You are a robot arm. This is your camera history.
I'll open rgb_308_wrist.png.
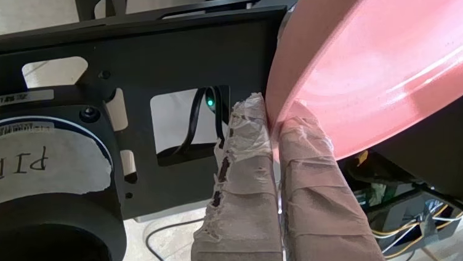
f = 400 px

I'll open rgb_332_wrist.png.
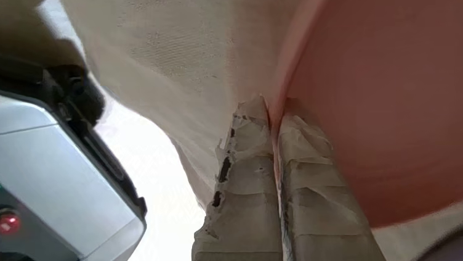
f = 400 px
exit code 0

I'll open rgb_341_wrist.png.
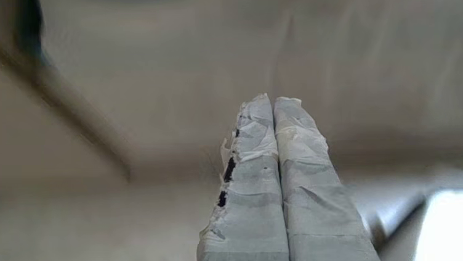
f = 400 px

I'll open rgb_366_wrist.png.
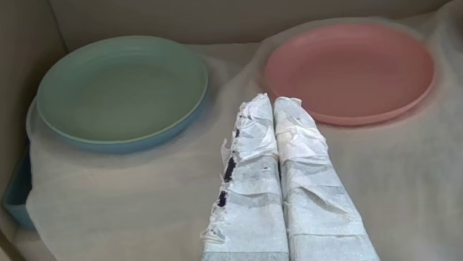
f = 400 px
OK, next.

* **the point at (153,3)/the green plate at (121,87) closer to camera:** The green plate at (121,87)
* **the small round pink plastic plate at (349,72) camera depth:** 19.6 inches
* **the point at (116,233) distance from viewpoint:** 16.5 inches
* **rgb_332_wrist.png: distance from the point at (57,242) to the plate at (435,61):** 19.1 inches
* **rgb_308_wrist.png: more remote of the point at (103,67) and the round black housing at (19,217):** The point at (103,67)
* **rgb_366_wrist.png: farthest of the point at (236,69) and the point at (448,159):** The point at (236,69)
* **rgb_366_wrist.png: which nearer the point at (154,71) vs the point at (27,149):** The point at (27,149)
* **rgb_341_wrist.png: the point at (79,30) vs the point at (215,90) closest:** The point at (79,30)
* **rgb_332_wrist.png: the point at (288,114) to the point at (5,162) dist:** 14.9 inches
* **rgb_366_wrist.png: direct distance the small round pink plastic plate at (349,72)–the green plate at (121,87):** 11.3 inches
